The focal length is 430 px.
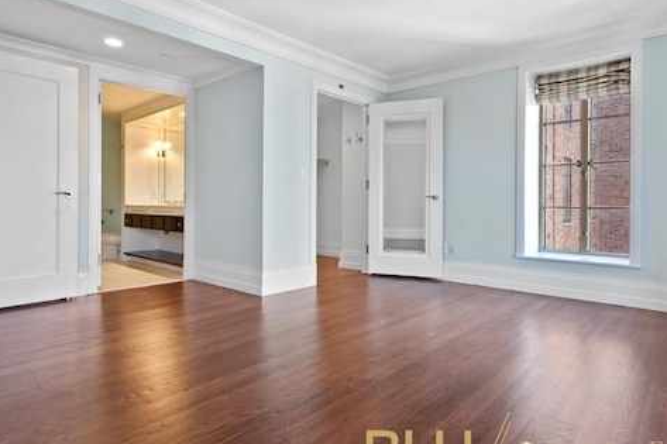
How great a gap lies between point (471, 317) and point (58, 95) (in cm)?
408

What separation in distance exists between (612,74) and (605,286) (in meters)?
1.97

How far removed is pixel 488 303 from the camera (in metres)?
3.79

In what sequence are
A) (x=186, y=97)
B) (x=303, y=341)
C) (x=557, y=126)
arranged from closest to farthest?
(x=303, y=341)
(x=557, y=126)
(x=186, y=97)

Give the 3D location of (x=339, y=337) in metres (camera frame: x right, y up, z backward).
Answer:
(0.05, -0.77, -2.89)

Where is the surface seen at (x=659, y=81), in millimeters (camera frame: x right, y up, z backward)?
(2774, 1200, -3433)

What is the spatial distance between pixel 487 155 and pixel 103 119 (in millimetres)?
6566

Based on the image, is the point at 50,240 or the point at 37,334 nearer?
the point at 37,334

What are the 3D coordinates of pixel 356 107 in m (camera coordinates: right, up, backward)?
(0.35, 1.71, -6.29)

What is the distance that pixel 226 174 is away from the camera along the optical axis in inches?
186

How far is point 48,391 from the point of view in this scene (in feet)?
7.06

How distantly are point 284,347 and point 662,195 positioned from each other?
10.9 feet

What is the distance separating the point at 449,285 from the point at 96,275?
11.9 feet

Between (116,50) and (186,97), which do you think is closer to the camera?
(116,50)

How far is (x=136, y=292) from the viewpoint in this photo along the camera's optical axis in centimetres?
445

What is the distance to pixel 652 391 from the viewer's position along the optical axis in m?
2.01

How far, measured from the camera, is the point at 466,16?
352 centimetres

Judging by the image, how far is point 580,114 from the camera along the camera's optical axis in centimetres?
417

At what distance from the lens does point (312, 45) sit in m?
4.32

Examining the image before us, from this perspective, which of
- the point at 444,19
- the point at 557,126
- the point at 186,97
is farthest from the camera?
the point at 186,97

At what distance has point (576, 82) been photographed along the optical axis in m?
4.01

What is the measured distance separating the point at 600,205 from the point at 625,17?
170cm

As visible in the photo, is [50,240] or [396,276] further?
[396,276]
